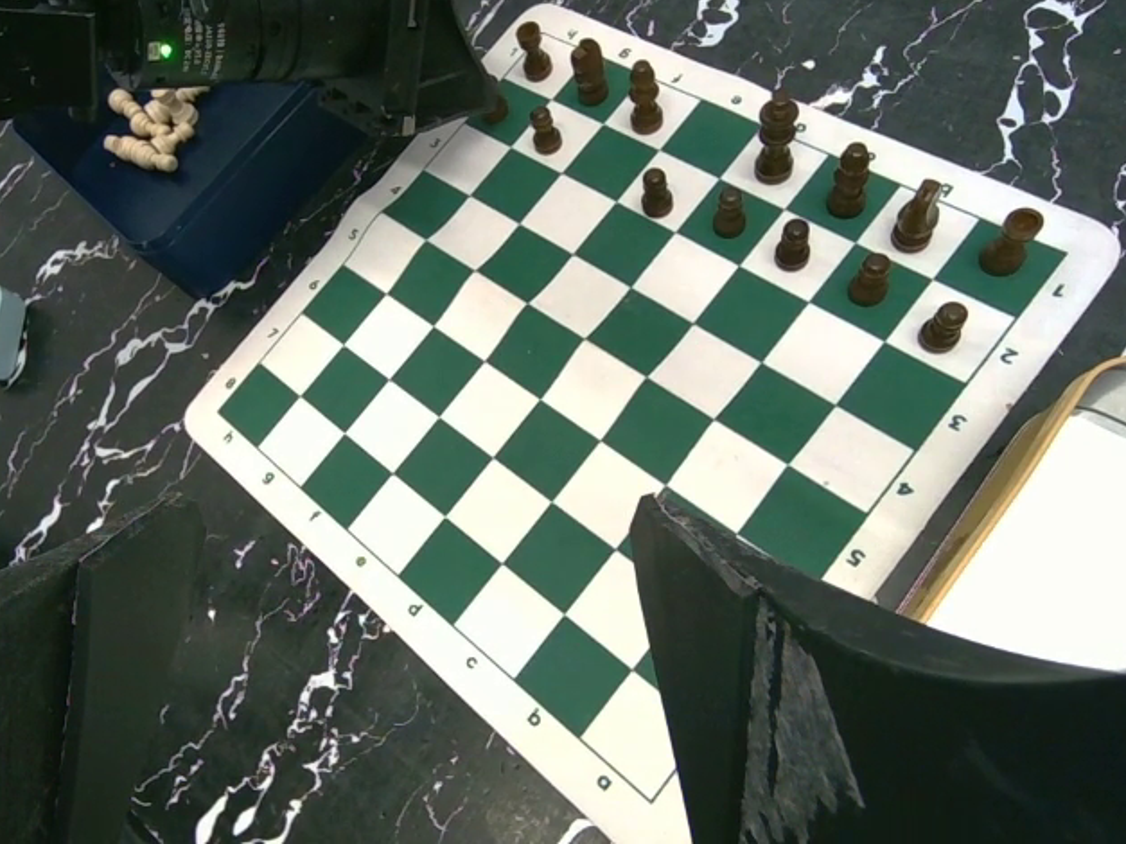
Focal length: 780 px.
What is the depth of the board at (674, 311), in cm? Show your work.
Actual span ≈ 33.4 cm
Opposite edges: (417, 651), (825, 113)
Span in the image = √((825 - 417)² + (651 - 113)²) = 675 px
Distance from the camera = focal length · actual span / span in the image = 780 · 33.4 / 675 = 38.6 cm
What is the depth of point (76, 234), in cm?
52.9
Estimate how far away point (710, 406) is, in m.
0.358
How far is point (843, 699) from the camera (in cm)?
7.1
